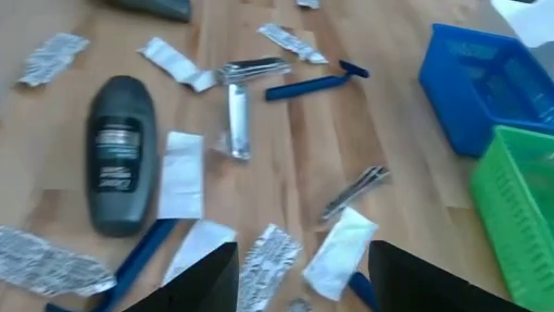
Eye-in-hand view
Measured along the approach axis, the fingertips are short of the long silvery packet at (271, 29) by 0.35 meters.
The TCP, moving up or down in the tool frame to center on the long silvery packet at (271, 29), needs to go 0.09 meters up.
